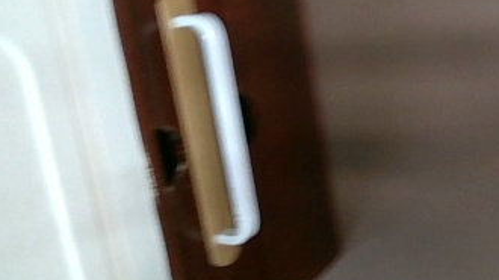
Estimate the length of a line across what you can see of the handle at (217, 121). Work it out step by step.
True span ≈ 16.3 cm
Edges: (196, 14), (241, 242)
Span in the image = √((241 - 196)² + (242 - 14)²) = 232 px
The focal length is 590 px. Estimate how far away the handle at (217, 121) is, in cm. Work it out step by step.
Distance from the camera = focal length · true span / span in the image = 590 · 16.3 / 232 = 41.5 cm
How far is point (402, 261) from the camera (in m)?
0.535
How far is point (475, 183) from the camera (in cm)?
47.4
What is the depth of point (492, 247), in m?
0.481
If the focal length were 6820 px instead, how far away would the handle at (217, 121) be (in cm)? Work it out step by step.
Distance from the camera = focal length · true span / span in the image = 6820 · 16.3 / 232 = 479.2 cm
